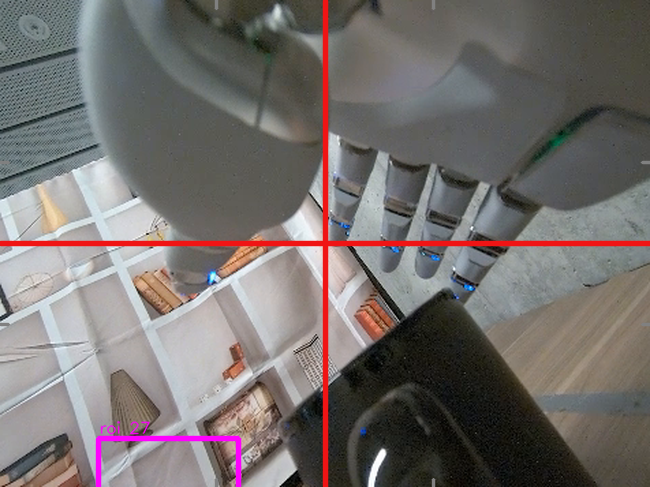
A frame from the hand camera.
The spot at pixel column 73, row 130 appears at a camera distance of 1411 mm.
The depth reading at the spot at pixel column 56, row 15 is 1120 mm.
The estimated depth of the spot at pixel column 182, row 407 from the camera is 637 mm.
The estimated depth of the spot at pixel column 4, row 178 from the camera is 1414 mm.
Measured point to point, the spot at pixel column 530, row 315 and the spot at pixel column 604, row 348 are 267 mm apart.
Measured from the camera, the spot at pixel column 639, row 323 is 221 mm away.
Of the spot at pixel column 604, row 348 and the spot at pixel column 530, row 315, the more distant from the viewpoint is the spot at pixel column 530, row 315.
